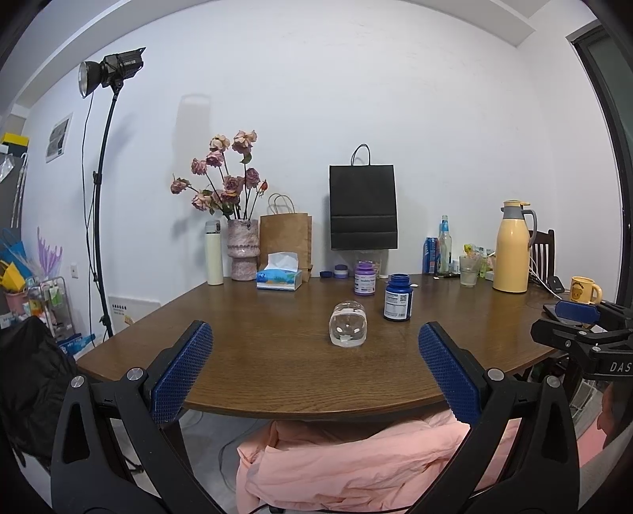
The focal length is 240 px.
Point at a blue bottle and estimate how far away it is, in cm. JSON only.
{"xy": [398, 291], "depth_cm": 48.8}
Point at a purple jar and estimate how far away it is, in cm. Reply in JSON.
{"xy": [366, 273], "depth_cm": 70.3}
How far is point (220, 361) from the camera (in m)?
0.332
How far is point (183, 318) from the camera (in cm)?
49.5
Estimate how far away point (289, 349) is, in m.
0.388
